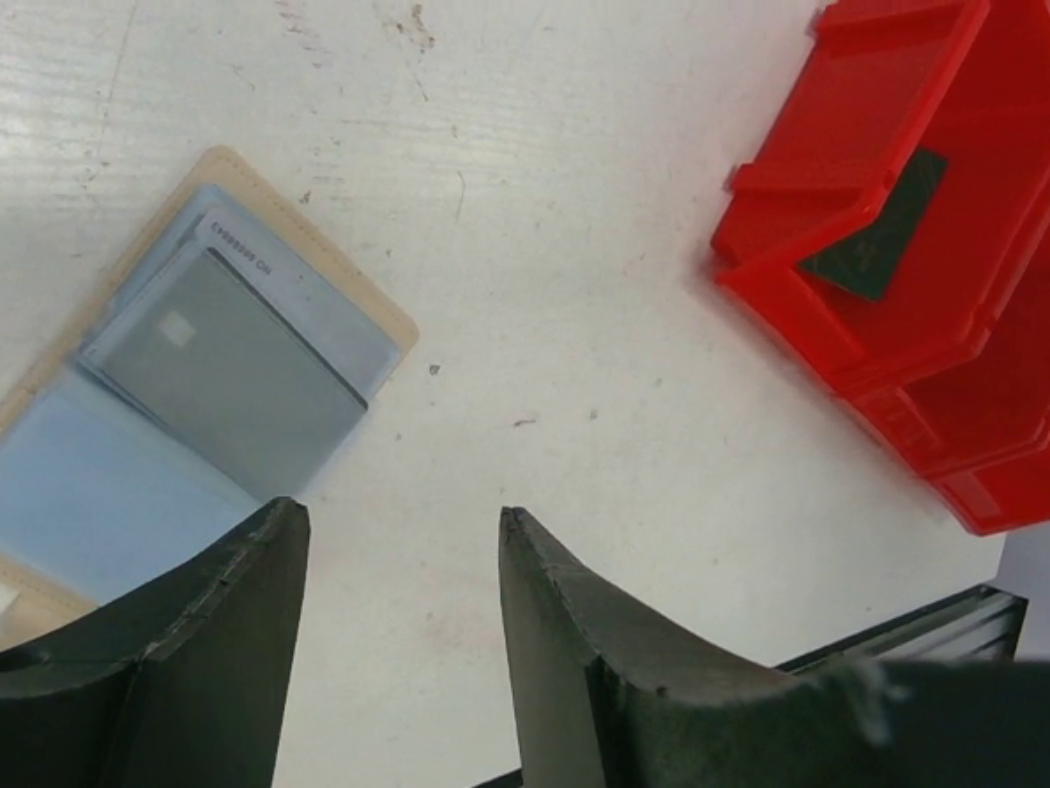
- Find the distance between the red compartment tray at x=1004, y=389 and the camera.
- about 457 millimeters
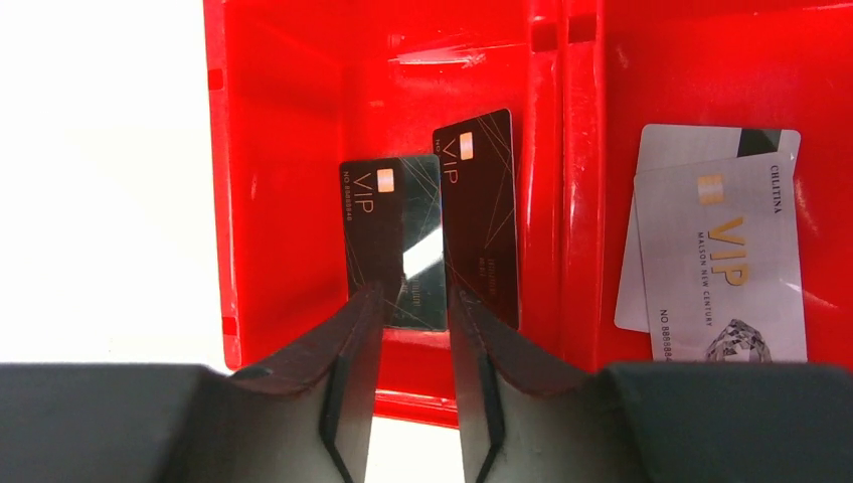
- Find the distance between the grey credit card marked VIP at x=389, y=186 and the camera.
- about 217 millimeters
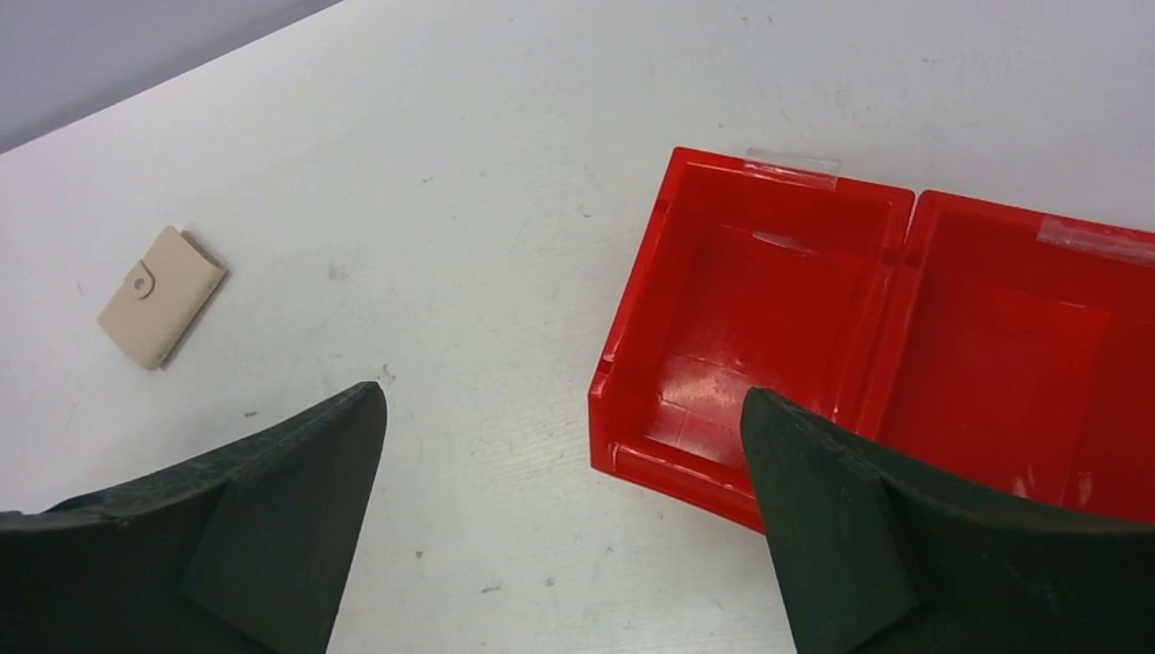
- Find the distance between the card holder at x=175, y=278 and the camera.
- about 494 millimeters
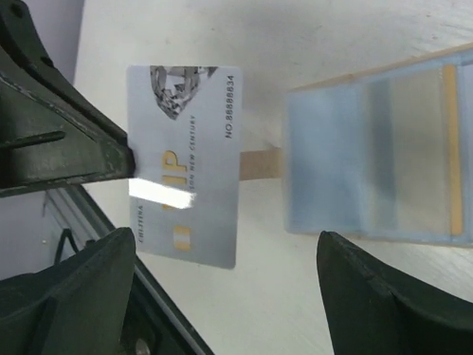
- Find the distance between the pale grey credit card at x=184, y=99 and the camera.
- about 171 millimeters
